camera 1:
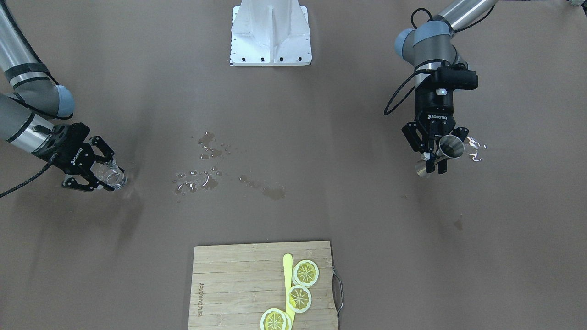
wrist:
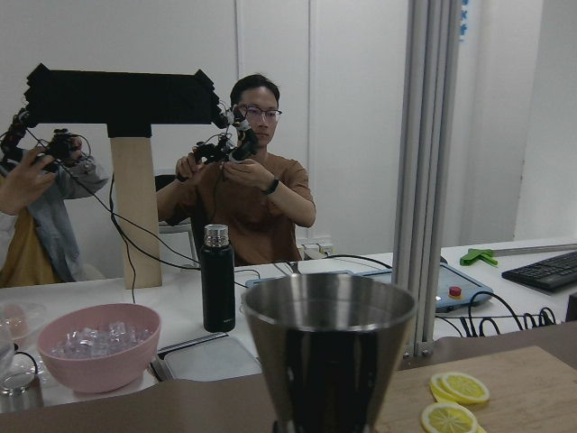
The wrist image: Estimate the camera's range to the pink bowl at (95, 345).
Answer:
27.7 inches
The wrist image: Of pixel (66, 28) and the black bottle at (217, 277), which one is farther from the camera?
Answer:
pixel (66, 28)
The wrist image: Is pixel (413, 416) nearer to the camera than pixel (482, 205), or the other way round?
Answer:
pixel (413, 416)
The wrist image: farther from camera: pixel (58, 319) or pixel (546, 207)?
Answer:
pixel (546, 207)
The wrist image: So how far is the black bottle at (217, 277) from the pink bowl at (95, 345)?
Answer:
10.0 inches
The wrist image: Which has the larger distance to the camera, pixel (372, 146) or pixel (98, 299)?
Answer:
pixel (372, 146)
